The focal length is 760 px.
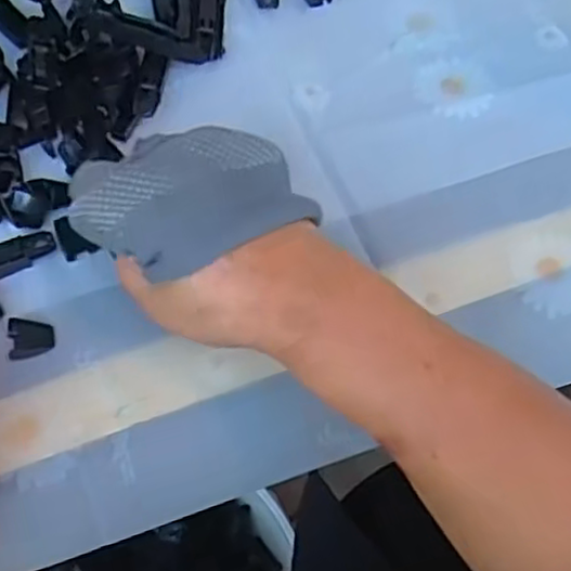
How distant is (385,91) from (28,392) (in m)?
0.276

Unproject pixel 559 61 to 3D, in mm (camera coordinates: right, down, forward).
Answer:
(164, -133, 502)

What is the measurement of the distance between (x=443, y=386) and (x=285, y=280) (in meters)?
0.078

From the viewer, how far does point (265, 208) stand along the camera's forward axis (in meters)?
0.348

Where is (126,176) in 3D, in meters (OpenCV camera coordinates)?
(-0.070, -0.047, 0.333)

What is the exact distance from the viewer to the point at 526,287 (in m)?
0.423

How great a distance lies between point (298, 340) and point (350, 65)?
227 millimetres

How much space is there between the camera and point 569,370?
432 millimetres

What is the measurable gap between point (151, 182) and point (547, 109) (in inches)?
10.42

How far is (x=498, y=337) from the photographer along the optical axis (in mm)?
422

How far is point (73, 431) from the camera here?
0.352 m

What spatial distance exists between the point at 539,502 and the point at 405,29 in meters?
0.319

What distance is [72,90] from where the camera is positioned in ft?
1.378

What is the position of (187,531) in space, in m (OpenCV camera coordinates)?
(-0.074, 0.187, 0.553)

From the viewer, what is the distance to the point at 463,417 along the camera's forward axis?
0.310 meters

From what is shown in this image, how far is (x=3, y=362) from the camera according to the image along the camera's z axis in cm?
36.2

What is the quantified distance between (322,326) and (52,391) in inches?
5.48

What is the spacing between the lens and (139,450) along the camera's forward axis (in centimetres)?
36.1
